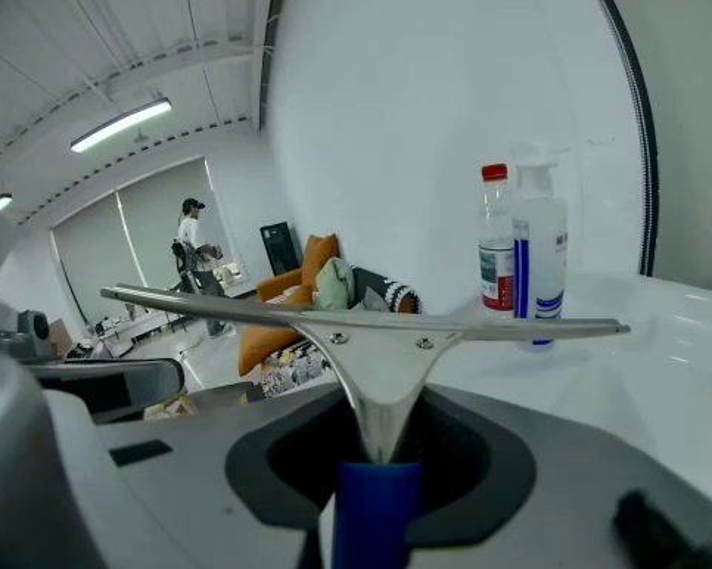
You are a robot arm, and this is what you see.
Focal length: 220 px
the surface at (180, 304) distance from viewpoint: 12.8 cm.
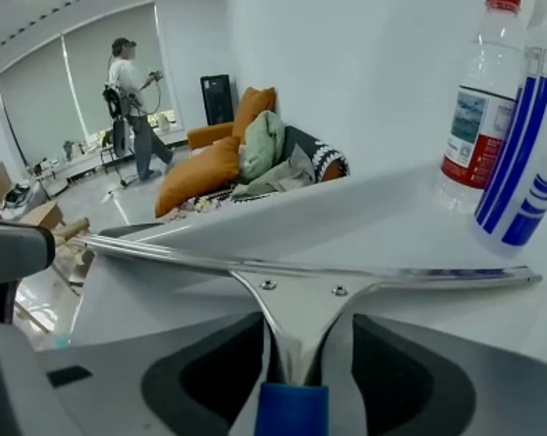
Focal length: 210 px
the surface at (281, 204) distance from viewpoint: 17.9 cm.
